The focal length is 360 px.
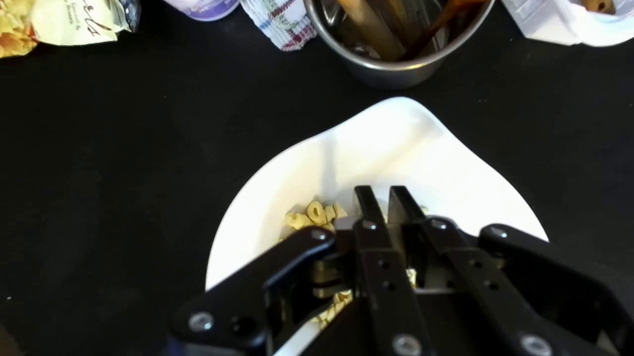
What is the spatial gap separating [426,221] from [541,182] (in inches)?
13.66

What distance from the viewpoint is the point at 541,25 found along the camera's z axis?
0.359 meters

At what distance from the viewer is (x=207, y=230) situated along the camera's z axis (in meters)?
0.487

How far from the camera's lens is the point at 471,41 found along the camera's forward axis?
418 mm

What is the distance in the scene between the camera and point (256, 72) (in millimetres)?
459

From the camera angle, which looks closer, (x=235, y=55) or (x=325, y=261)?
(x=325, y=261)

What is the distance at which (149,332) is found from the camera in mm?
520

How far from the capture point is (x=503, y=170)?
16.31 inches

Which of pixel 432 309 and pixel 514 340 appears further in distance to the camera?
pixel 432 309

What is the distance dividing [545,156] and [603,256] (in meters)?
0.124

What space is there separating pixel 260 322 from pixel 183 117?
0.440 metres

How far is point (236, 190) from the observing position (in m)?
0.474

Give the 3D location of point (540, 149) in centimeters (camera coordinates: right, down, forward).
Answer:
(24.7, -3.3, 40.6)

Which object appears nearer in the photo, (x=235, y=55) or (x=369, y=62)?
(x=369, y=62)

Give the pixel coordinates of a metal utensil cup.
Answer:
[391,79]

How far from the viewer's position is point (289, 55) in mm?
452

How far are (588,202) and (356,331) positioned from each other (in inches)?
16.78

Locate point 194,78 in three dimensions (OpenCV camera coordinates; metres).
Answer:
(-0.162, -0.130, 0.472)
